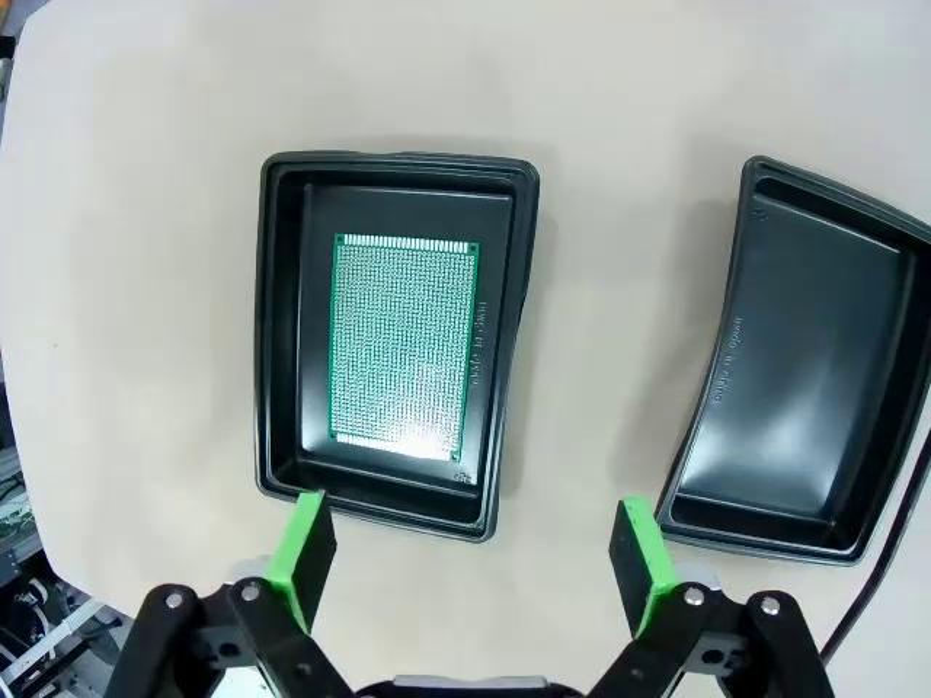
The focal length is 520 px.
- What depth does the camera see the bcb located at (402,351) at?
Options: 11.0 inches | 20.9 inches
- 11.0 inches
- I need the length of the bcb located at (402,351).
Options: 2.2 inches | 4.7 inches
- 4.7 inches
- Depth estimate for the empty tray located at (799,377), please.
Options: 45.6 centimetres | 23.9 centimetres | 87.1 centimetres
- 23.9 centimetres
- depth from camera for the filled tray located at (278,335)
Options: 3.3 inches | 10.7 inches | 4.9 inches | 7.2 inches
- 10.7 inches
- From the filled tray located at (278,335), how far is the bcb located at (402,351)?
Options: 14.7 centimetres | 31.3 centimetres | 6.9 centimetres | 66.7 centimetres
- 6.9 centimetres
